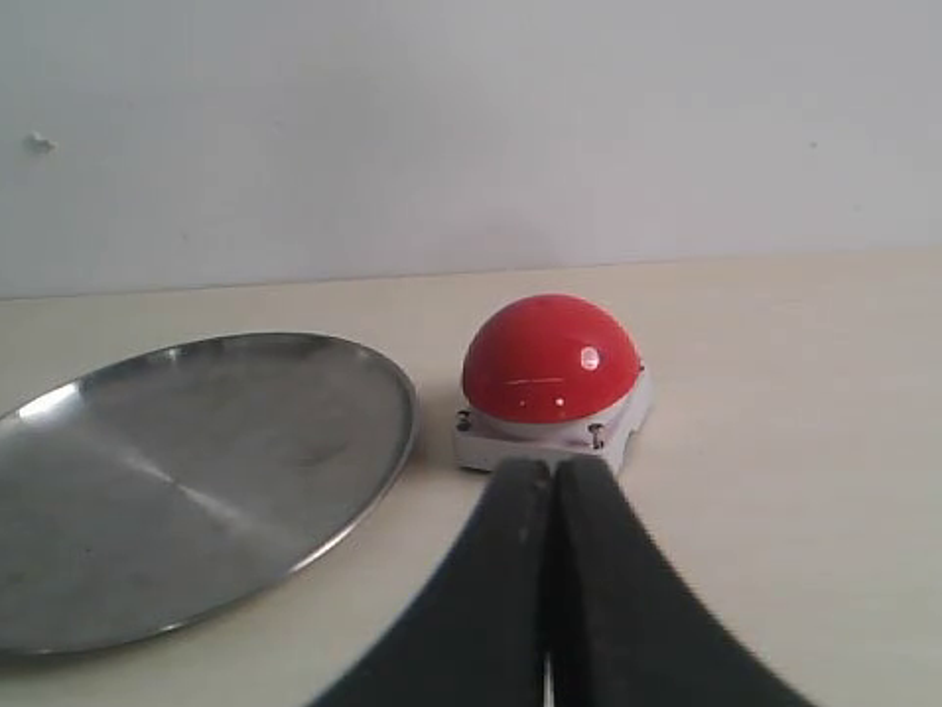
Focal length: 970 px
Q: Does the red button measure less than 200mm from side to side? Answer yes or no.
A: yes
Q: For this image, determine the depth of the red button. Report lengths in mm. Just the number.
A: 465
